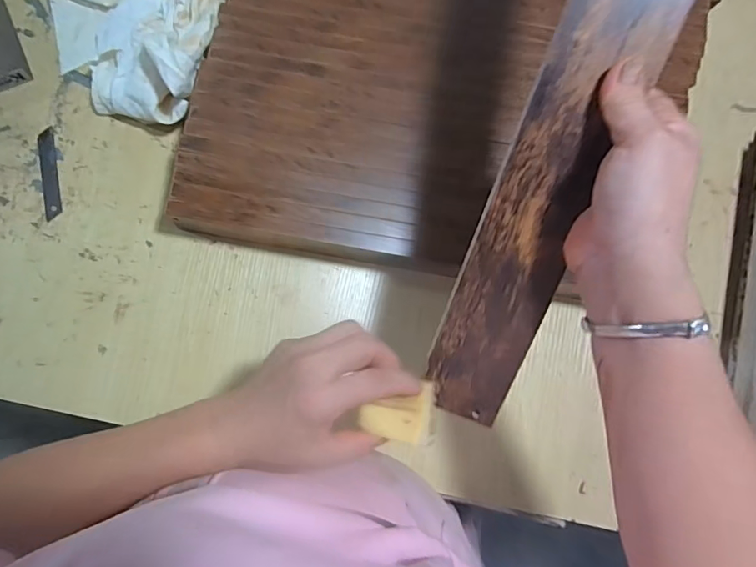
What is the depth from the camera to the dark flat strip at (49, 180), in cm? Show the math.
Edges: (45, 129), (54, 218)
Actual size across the line of sight ≈ 9.4 cm
Apparent size = √((54 - 45)² + (218 - 129)²) = 89 px
Focal length ≈ 490 px
Depth = focal length · actual size / apparent size = 490 · 9.4 / 89 = 51.8 cm
